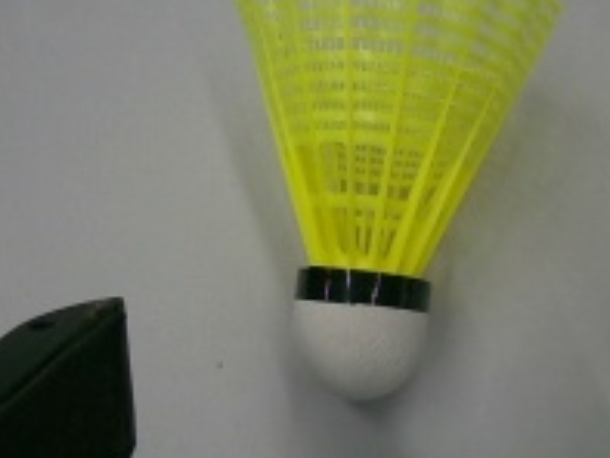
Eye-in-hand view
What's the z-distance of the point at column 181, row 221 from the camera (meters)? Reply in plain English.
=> The point at column 181, row 221 has a depth from the camera of 0.164 m.
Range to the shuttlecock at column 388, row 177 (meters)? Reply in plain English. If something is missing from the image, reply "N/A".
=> The distance from the camera to the shuttlecock at column 388, row 177 is 0.119 m.
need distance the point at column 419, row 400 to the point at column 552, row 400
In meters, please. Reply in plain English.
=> The distance separating the point at column 419, row 400 and the point at column 552, row 400 is roughly 0.027 m.
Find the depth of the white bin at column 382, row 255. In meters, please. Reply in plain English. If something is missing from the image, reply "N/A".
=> N/A
